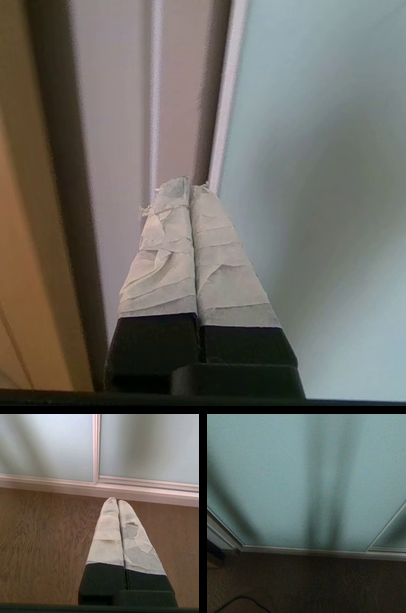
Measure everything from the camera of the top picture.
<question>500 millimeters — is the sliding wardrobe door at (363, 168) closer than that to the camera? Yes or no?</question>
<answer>yes</answer>
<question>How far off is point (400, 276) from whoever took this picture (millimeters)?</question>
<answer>Roughly 348 millimeters.</answer>
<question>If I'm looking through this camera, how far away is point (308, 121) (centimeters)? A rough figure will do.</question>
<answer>About 32 centimeters from the camera.</answer>
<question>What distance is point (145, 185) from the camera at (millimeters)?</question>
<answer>Close to 437 millimeters.</answer>
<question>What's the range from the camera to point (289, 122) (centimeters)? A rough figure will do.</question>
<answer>About 33 centimeters from the camera.</answer>
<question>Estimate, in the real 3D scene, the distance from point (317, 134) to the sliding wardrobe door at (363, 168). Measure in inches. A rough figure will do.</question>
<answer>Looks like 2 inches.</answer>
